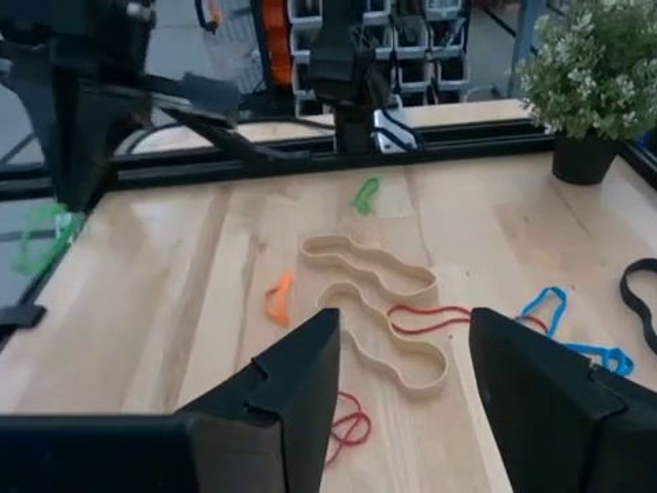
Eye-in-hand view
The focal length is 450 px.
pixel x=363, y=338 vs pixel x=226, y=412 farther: pixel x=363, y=338
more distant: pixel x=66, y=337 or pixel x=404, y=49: pixel x=404, y=49
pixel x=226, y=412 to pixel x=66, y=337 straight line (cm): 45.8
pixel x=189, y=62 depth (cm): 338.5
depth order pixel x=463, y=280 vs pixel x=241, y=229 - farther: pixel x=241, y=229
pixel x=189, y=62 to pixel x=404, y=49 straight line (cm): 199.5
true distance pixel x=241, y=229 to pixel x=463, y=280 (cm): 27.0
